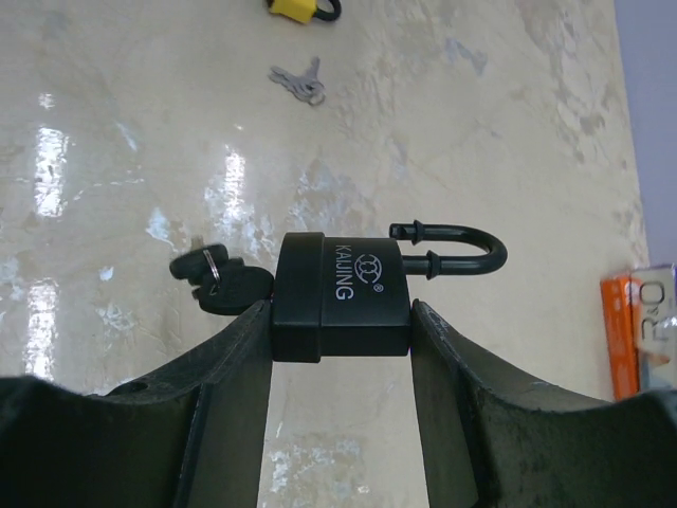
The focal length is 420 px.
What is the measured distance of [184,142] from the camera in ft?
1.04

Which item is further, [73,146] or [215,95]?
[215,95]

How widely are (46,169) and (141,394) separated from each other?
0.933 feet

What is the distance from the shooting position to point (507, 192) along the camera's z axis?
438 mm

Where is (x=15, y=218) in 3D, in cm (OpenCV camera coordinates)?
(-21.7, -2.7, 26.9)

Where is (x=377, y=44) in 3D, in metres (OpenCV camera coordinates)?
(0.029, -0.207, 0.398)

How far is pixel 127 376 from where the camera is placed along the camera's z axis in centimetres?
28.2

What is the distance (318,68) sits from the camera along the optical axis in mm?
370

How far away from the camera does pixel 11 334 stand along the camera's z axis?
0.26 m

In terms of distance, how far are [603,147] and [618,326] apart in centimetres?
22.0

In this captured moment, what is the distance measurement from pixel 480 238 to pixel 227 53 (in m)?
0.27

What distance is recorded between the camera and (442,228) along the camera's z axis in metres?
0.20

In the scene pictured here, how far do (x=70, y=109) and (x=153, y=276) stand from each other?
0.430ft

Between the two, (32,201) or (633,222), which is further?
(633,222)

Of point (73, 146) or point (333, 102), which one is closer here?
point (73, 146)

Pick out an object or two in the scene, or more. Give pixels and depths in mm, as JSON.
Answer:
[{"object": "black padlock", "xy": [339, 296], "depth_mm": 145}]

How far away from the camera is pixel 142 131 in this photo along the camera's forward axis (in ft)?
1.00

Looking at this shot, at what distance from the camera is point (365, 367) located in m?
0.35
